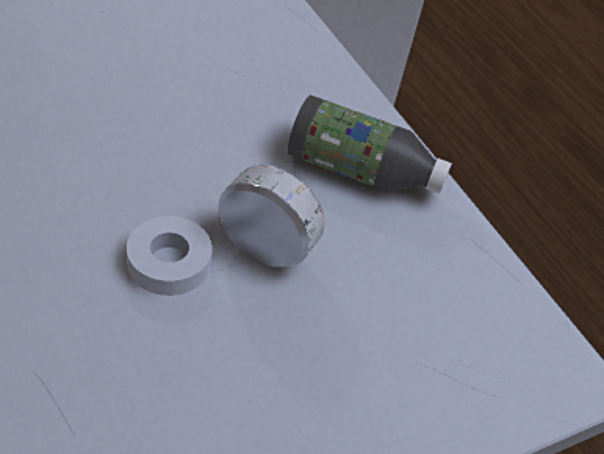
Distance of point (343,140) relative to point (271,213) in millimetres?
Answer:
132
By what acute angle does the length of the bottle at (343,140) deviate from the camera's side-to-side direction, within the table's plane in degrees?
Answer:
22
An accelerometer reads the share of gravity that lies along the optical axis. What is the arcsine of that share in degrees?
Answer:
47
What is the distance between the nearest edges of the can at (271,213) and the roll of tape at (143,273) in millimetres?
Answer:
14
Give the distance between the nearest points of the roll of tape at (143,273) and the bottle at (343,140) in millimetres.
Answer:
126
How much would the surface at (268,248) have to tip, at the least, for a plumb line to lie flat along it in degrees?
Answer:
0
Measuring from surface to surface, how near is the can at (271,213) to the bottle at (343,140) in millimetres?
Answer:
83
